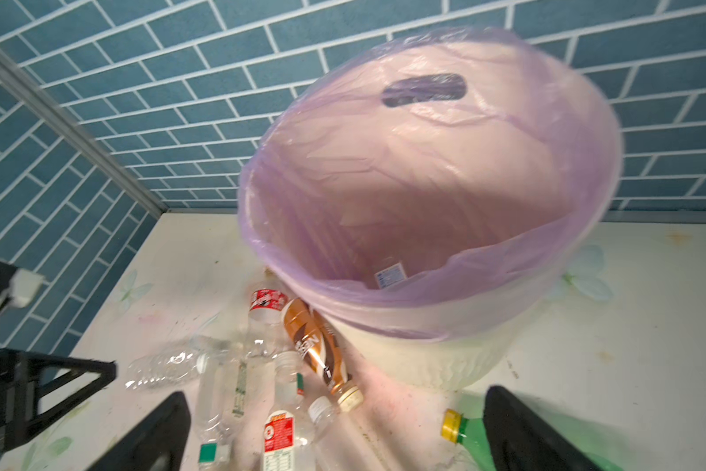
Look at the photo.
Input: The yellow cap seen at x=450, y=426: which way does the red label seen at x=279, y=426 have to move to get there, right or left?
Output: Right
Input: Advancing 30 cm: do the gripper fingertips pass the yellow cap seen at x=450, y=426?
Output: Yep
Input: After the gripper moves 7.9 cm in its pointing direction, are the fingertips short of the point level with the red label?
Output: Yep
